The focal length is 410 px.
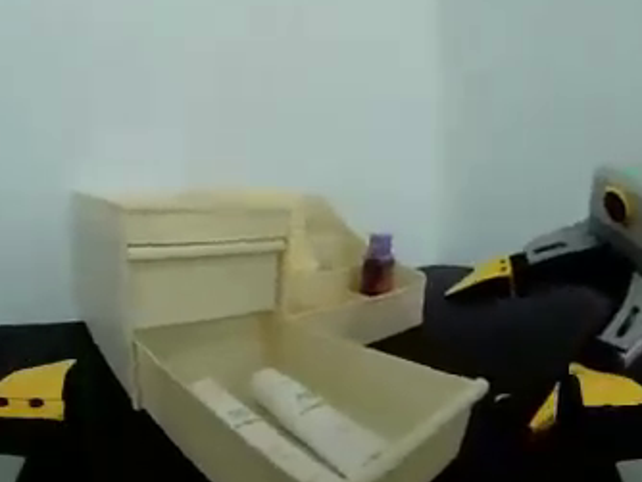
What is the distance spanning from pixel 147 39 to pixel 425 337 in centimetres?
47.0

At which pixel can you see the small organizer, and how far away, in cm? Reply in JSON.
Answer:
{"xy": [183, 271], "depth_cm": 26.6}

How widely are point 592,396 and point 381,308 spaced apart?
1.133 feet

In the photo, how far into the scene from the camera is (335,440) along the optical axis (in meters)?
0.226

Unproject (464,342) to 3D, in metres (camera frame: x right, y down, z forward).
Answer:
(0.156, 0.115, 0.420)

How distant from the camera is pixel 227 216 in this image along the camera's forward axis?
0.283 meters

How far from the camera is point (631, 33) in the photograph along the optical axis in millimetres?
523

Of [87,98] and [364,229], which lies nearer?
[87,98]

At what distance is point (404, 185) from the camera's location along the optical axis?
776 millimetres

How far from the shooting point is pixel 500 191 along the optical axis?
0.784 metres

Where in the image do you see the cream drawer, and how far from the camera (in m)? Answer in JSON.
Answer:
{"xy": [408, 465], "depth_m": 0.165}

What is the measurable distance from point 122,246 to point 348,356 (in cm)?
16.9

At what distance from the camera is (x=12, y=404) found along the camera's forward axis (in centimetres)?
6.5

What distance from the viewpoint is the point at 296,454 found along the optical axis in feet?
0.675

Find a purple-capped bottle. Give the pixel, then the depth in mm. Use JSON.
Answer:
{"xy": [377, 264], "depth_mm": 464}

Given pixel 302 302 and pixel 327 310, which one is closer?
pixel 327 310

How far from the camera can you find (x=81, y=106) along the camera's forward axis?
0.367 m

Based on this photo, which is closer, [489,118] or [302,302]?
[302,302]

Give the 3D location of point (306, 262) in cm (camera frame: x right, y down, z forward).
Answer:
(-1.7, 2.5, 47.6)

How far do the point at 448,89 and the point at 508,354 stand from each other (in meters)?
0.661
